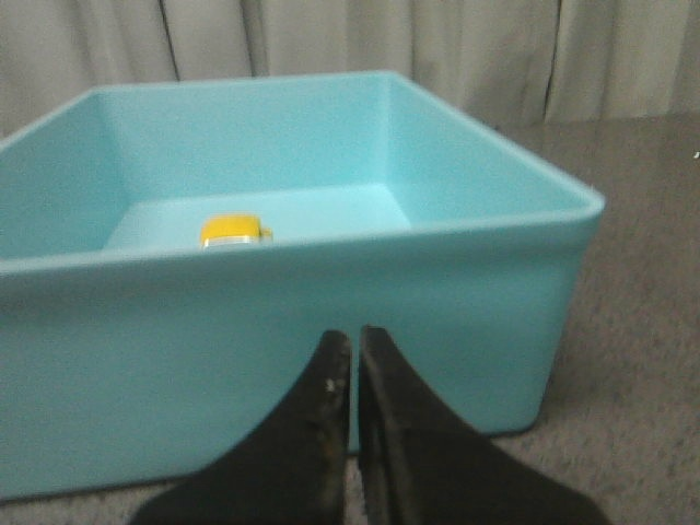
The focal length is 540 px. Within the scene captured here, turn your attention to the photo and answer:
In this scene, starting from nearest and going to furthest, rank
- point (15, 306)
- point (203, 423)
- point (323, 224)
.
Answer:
point (15, 306) → point (203, 423) → point (323, 224)

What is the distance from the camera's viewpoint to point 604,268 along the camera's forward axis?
13.46 inches

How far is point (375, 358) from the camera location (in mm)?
96

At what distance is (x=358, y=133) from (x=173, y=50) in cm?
28.1

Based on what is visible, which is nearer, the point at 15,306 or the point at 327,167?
the point at 15,306

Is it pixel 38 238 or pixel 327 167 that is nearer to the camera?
pixel 38 238

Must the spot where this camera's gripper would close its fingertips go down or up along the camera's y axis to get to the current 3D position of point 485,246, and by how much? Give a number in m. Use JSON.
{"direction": "up", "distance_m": 0.031}

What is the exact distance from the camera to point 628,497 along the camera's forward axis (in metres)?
0.194

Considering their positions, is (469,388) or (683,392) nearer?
(469,388)

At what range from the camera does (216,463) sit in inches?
2.53

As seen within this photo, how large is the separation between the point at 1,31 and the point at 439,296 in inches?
24.07

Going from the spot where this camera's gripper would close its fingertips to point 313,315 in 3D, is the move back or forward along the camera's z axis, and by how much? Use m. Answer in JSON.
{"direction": "forward", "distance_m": 0.051}

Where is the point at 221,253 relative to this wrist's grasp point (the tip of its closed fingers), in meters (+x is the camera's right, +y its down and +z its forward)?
(-0.036, -0.029, 0.035)

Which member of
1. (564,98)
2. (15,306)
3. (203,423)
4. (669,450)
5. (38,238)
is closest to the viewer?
(15,306)

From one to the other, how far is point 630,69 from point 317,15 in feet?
1.307

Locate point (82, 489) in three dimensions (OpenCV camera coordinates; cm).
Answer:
(-9.6, 8.9, 19.4)

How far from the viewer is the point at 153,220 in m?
0.427

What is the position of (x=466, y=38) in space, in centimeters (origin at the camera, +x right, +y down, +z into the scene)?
(13.3, -23.1, 62.2)

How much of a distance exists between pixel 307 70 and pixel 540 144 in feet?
0.913

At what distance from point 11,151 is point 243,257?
196mm

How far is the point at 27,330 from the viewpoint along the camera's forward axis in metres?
0.155

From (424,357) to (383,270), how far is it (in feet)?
0.133

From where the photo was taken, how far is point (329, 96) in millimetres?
440

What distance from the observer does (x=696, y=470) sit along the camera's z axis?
0.203 m

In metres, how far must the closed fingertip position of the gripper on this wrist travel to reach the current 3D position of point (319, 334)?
0.057

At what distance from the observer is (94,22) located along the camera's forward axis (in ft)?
1.889

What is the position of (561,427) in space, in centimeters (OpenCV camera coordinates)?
(8.7, 7.7, 22.4)
